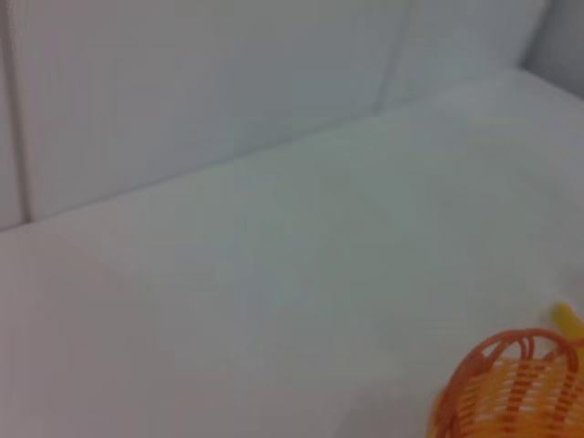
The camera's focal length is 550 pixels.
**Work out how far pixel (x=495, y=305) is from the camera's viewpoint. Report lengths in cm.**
~40.4 centimeters.

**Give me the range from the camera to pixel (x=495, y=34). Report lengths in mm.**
~699 millimeters.

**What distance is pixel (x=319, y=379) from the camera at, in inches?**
~12.7 inches.

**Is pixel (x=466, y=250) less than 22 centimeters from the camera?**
No.

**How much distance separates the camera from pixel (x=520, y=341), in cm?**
~36.5 centimeters.

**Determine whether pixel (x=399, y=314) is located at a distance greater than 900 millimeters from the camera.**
No.

